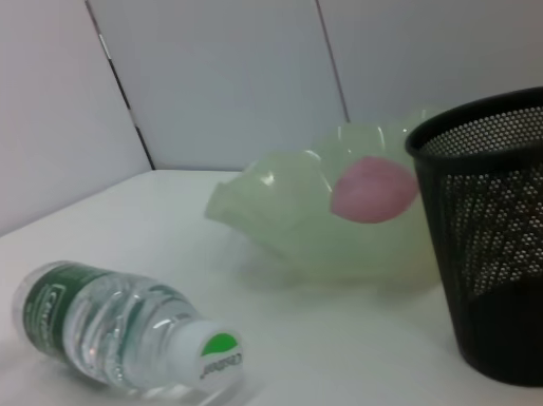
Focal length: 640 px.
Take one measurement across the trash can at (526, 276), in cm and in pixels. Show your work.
Actual size ≈ 12.9 cm
Edges: (510, 94), (536, 385)
Size in the image = √((536 − 510)² + (385 − 94)²) = 292 px
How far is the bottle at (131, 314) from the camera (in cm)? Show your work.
Actual size ≈ 5.8 cm
Edges: (117, 386), (139, 276)
Size in the image = √((139 − 117)² + (386 − 276)²) = 112 px
Depth = focal length × actual size ÷ size in the image = 640 × 5.8 ÷ 112 = 33.1 cm
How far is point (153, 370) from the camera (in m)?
0.31
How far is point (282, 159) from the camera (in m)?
0.53
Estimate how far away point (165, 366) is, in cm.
30.2
